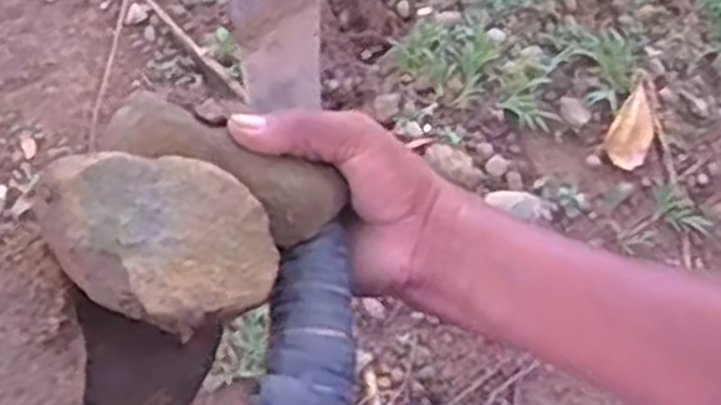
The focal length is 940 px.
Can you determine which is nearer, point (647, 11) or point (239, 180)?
point (239, 180)

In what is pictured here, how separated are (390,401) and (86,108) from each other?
76.3 cm

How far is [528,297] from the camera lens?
0.418 m

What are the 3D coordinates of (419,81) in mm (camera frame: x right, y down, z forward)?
(111, -228, 1750)

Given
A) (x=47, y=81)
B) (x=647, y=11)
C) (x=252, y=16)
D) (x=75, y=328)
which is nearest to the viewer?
(x=75, y=328)

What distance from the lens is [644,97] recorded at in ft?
5.902

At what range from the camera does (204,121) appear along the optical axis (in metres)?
0.411

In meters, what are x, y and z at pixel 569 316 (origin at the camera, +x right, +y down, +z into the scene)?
(0.093, 0.050, 0.414)

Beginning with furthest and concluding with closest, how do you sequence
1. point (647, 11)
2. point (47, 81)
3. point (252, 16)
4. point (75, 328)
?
point (647, 11), point (47, 81), point (252, 16), point (75, 328)

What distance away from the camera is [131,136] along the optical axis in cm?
40.6

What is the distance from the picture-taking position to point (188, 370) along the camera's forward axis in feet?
1.340

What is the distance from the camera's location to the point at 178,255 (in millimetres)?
373

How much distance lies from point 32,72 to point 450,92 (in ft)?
2.531

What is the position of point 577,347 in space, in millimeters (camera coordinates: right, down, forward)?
(97, 64, 415)

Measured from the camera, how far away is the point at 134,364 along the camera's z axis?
0.396 metres

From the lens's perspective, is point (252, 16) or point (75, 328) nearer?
point (75, 328)

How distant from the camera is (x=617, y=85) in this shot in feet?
5.911

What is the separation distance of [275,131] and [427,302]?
0.355ft

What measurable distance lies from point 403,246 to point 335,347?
57 millimetres

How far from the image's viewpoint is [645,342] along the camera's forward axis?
1.323 feet

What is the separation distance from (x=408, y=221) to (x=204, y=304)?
104 millimetres

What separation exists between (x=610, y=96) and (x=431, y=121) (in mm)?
361
